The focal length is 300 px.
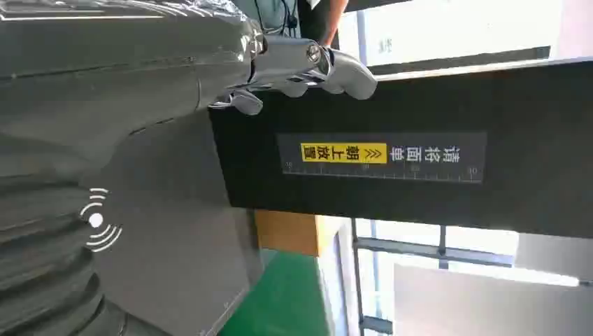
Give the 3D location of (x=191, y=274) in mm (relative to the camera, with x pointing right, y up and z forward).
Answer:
(-112, -106, 303)

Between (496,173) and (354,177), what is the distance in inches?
4.43

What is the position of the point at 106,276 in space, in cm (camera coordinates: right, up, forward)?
(-14.4, -7.8, 21.8)

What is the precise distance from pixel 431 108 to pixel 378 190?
0.085 metres

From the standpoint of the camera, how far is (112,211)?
0.223 m

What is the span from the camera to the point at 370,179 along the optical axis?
0.899 ft

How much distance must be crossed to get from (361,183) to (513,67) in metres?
0.144

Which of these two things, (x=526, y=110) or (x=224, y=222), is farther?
(x=224, y=222)

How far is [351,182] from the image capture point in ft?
0.931

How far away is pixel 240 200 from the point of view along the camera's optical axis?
35.5 cm

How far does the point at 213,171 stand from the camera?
336 millimetres

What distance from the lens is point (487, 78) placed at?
21.0cm

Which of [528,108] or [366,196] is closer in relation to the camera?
[528,108]

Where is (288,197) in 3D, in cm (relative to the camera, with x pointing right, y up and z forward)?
(-1.4, -2.9, 32.3)

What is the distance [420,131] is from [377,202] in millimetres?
76

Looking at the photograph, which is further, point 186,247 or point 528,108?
point 186,247

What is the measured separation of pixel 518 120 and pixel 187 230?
0.977 ft

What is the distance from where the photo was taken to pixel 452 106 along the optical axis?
225 mm

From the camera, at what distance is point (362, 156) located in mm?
270

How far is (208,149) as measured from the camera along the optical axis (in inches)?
12.89

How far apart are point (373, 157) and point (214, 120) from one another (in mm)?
177
